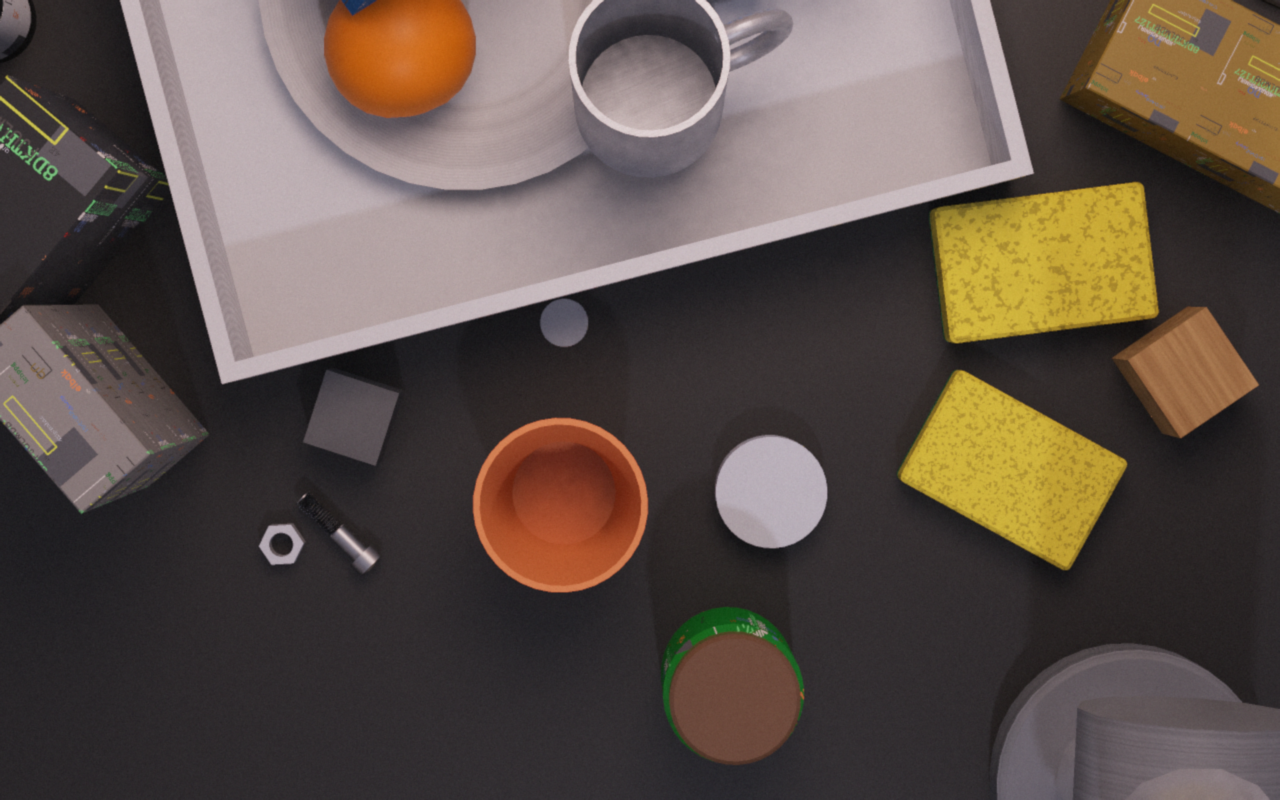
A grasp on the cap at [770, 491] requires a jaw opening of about 0.2 ft.
